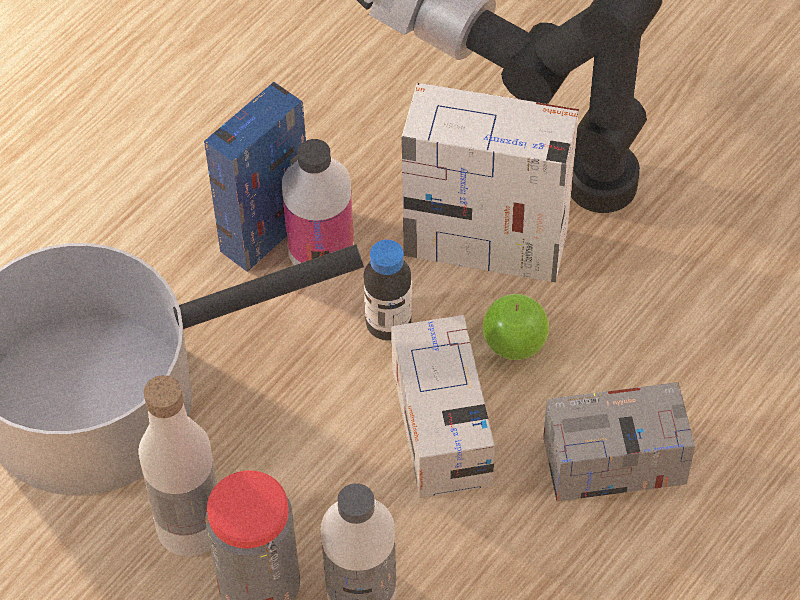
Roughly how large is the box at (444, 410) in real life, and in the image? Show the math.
Real span ≈ 15.6 cm
Opposite edges: (425, 321), (461, 490)
Span in pixels = √((461 − 425)² + (490 − 321)²) = 173 px
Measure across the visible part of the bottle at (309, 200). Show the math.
Real span ≈ 6.3 cm
Opposite edges: (283, 203), (351, 197)
Span in pixels = √((351 − 283)² + (203 − 197)²) = 68 px
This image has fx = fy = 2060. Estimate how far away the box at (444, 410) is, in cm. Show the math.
Depth = focal length × real span / span in pixels = 2060 × 15.6 / 173 = 185.8 cm
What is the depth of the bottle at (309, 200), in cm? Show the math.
Depth = focal length × real span / span in pixels = 2060 × 6.3 / 68 = 190.9 cm
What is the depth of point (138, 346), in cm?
193.7
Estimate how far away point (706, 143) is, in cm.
206.8
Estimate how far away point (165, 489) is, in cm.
171.9
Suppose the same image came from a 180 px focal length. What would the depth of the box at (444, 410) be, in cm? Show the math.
Depth = focal length × real span / span in pixels = 180 × 15.6 / 173 = 16.2 cm
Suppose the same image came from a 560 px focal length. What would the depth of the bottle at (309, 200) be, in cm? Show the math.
Depth = focal length × real span / span in pixels = 560 × 6.3 / 68 = 51.9 cm
